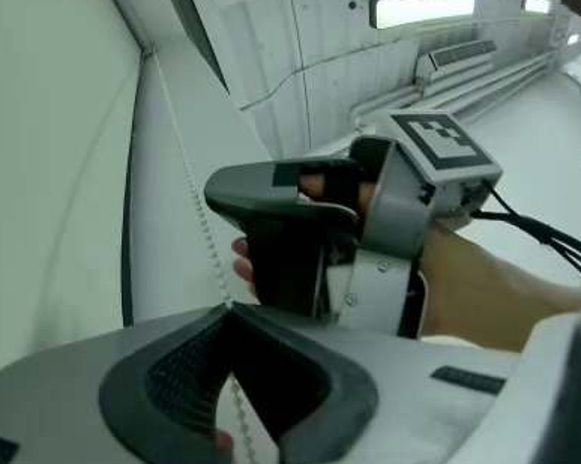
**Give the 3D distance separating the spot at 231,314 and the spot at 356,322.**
Close to 5.7cm.

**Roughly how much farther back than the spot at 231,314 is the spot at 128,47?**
Depth difference is 37.7cm.

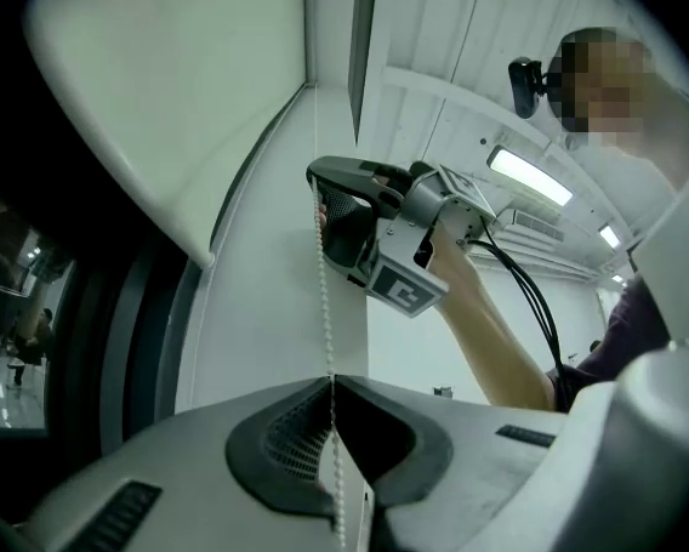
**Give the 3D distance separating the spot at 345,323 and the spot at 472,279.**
Close to 14.4cm.

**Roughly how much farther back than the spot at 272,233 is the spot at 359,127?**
Depth difference is 85.8cm.

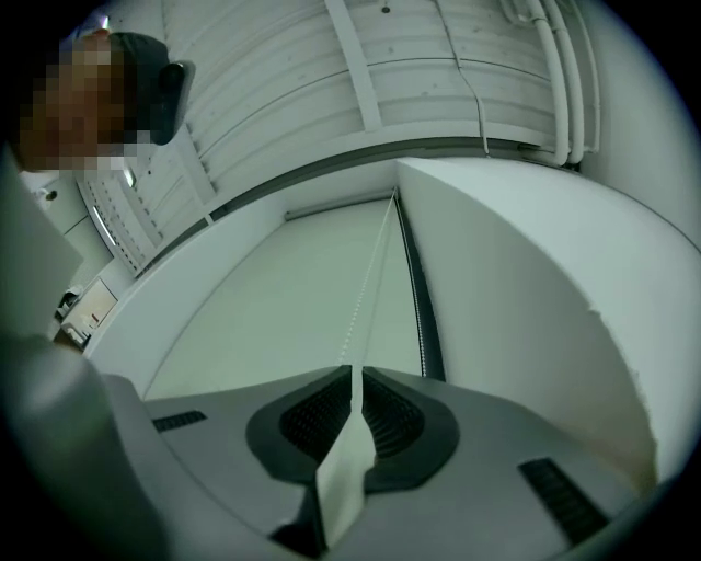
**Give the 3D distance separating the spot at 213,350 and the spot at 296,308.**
Close to 25.8cm.

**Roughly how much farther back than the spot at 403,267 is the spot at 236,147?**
Depth difference is 65.8cm.

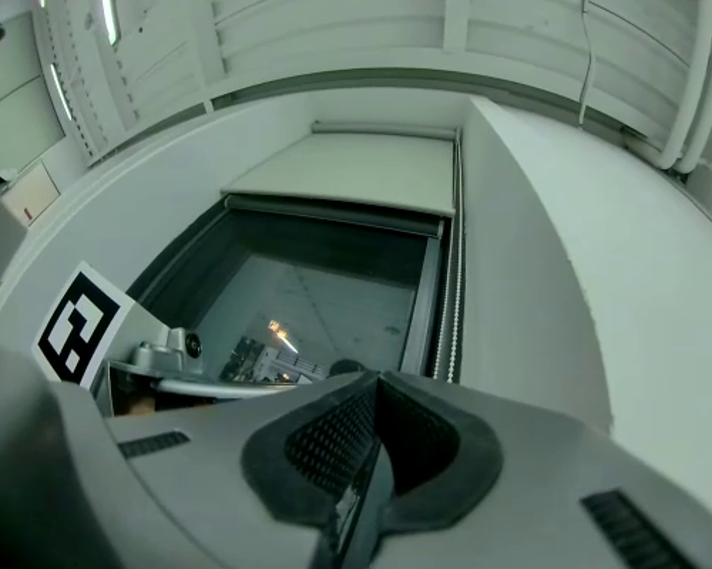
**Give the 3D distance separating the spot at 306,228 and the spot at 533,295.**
Close to 55.3cm.

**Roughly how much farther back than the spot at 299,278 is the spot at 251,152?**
Depth difference is 24.8cm.

